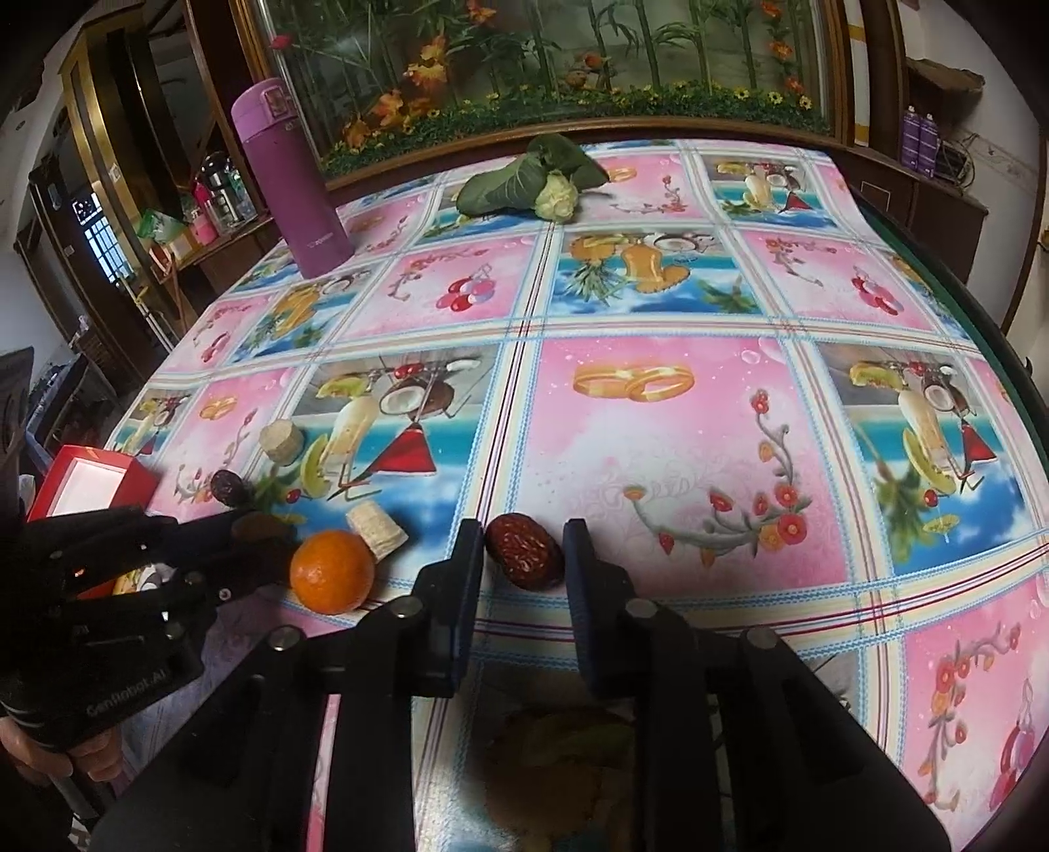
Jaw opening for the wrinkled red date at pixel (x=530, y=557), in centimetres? 1.8 centimetres
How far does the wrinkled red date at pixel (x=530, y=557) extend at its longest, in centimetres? 2.7 centimetres
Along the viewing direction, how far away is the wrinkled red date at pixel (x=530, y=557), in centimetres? 11.5 centimetres
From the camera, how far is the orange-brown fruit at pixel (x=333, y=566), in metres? 0.115 metres
